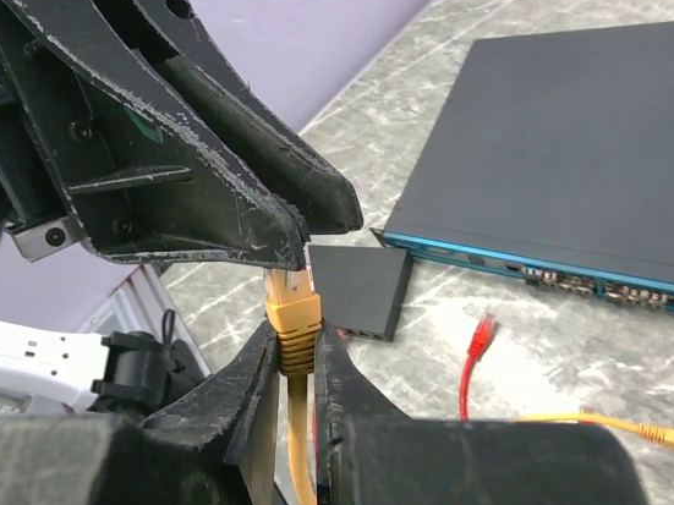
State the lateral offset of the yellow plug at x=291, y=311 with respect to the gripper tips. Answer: 1 mm to the left
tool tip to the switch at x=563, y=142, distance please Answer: 428 mm
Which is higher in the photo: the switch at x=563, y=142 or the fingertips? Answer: the switch at x=563, y=142
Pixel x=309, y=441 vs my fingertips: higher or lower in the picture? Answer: lower
